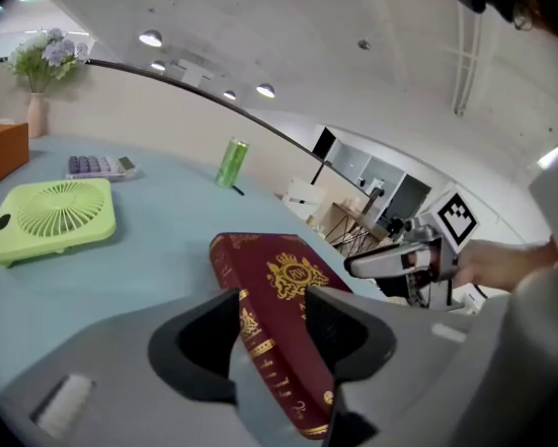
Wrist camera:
viewer distance to the maroon book at (287,291): 16.2 cm
farther target (the surface at (297,348), the green can at (232,162)): The green can at (232,162)
lens-to-surface at (336,115) distance: 315.7 cm
the surface at (309,207) depth value: 96.1 cm
the surface at (195,181) vs the surface at (262,206) nearer: The surface at (195,181)
depth reading for the surface at (393,155): 368.1 cm
